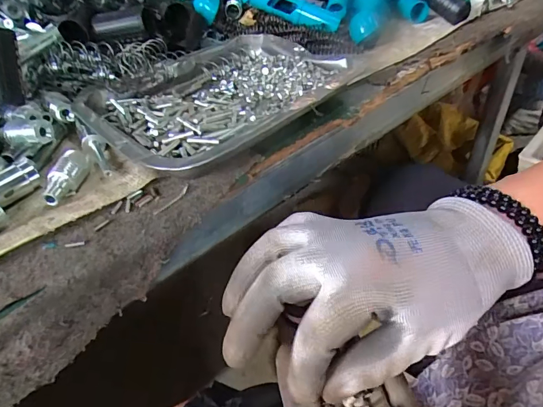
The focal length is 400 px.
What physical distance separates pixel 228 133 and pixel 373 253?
7.22 inches

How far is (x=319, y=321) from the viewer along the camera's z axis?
191 mm

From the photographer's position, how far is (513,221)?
21.8cm

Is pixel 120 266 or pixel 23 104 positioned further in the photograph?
pixel 23 104

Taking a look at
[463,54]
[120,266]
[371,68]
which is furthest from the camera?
[463,54]

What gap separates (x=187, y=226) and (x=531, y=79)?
1613mm

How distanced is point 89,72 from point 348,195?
0.62 m

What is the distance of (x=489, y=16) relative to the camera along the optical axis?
59.5cm

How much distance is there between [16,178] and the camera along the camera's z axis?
29.8cm

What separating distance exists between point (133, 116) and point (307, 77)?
0.18 meters

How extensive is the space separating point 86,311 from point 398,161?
0.76 m

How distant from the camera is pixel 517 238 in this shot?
8.29 inches

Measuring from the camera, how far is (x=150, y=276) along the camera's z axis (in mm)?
284

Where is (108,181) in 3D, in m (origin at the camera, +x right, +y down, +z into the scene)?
(-0.130, -0.018, 0.319)

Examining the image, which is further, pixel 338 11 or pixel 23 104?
pixel 338 11

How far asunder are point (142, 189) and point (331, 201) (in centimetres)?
65.3

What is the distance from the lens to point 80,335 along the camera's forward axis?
0.26 meters

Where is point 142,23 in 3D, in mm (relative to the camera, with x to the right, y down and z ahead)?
(-136, -189, 418)

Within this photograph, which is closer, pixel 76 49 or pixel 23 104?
pixel 23 104

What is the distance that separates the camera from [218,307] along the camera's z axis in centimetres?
92.9

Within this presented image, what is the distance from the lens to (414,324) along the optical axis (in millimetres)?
194

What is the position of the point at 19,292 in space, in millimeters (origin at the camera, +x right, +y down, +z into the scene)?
(-151, 53, 239)

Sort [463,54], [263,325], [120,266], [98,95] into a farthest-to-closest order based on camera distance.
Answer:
1. [463,54]
2. [98,95]
3. [120,266]
4. [263,325]
